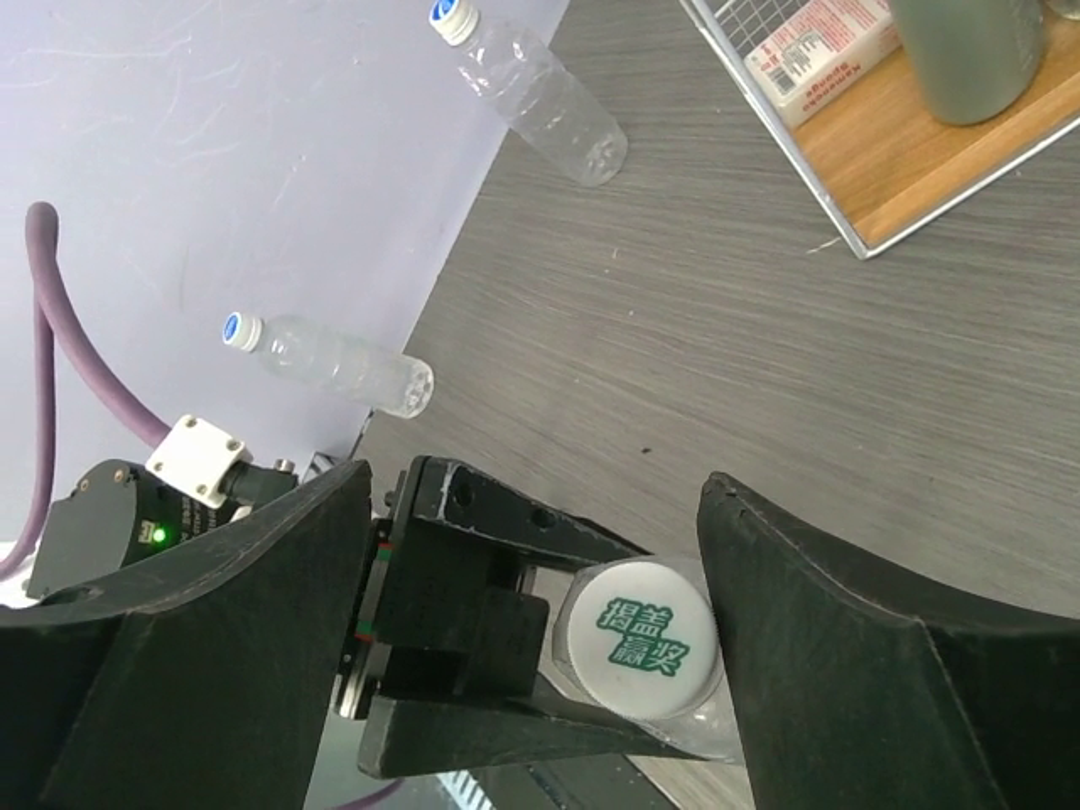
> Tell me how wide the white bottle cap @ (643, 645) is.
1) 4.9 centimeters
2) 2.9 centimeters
2
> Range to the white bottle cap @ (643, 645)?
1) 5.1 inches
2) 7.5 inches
1
